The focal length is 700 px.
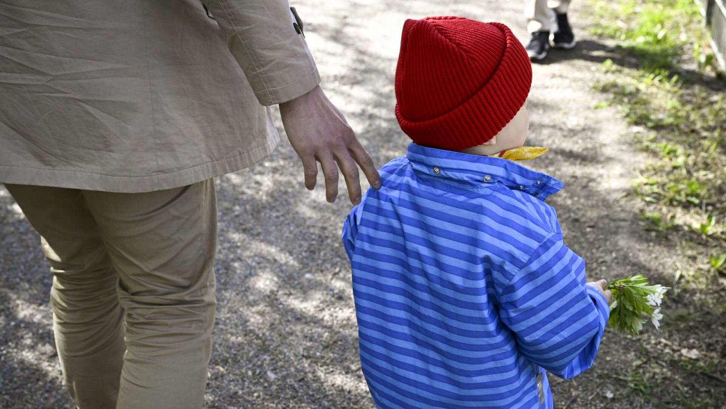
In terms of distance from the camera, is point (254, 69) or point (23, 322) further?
point (23, 322)

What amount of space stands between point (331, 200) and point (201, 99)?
1.26ft

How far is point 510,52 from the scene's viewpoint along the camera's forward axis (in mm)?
1442

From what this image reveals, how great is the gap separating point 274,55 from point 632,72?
3801 mm

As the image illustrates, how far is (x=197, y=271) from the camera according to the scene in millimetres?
1769

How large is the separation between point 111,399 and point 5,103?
3.35 feet

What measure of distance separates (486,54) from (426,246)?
1.38 ft

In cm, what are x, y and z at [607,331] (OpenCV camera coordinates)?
(96, 50, 277)

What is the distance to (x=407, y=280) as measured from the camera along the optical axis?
1584 millimetres

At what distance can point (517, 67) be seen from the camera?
145 cm

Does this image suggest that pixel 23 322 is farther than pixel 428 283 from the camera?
Yes

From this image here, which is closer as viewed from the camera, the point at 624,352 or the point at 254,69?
the point at 254,69

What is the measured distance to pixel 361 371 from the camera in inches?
104

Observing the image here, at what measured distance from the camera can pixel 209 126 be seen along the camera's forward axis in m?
1.67

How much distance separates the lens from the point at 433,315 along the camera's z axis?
1541 millimetres

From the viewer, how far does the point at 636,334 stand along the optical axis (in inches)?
85.0

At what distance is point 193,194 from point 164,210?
85 mm

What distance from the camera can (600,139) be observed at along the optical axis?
4.06 m

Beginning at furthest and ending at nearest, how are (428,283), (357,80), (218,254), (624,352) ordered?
1. (357,80)
2. (218,254)
3. (624,352)
4. (428,283)

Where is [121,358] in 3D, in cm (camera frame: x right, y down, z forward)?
(-73, 47, 213)

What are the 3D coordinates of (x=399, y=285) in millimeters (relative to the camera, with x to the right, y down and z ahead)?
(82, 182, 1592)

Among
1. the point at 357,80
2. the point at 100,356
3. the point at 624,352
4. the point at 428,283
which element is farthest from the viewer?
the point at 357,80

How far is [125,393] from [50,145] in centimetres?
62
